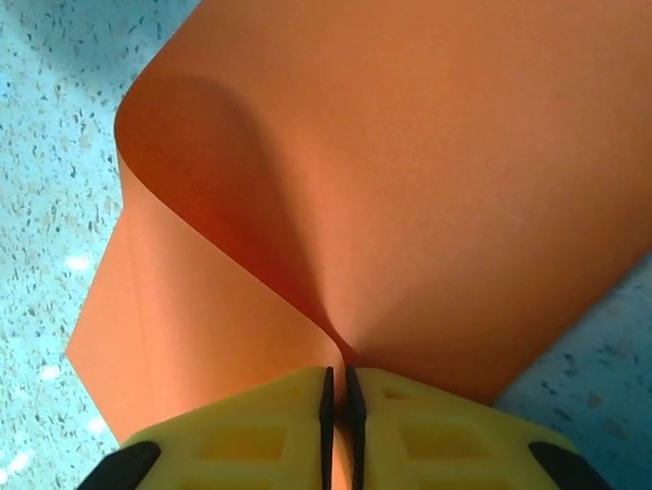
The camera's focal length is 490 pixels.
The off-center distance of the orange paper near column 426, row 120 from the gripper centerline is 14 mm right.
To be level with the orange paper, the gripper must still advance 11 mm.
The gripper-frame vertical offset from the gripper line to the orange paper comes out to 49 mm up.
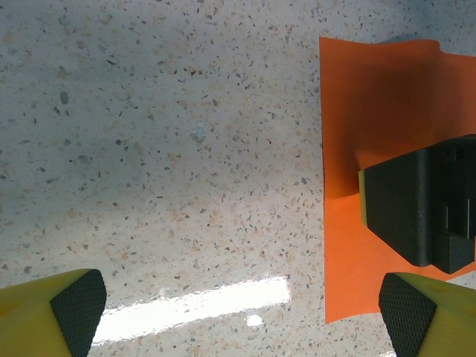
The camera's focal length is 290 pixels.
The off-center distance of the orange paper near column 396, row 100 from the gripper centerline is 113 mm right.
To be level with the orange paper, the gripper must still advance 150 mm.
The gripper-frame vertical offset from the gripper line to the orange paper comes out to 28 mm up.
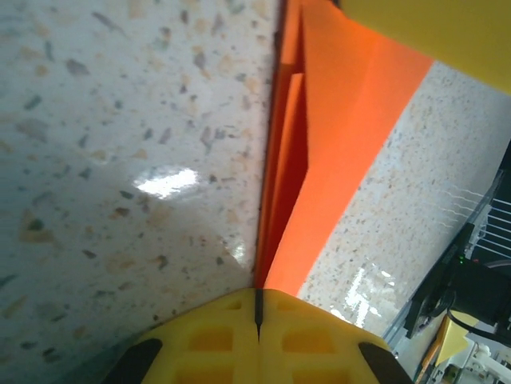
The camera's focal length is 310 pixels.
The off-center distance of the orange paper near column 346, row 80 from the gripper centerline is 25 mm right.
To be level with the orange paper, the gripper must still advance 28 mm.
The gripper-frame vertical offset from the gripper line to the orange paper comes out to 61 mm up.
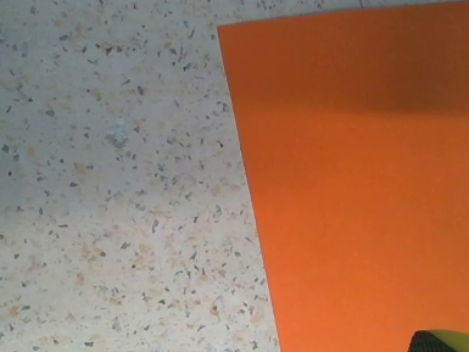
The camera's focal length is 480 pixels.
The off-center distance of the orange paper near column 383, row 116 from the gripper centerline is 97 mm right.
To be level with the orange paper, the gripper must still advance 151 mm.
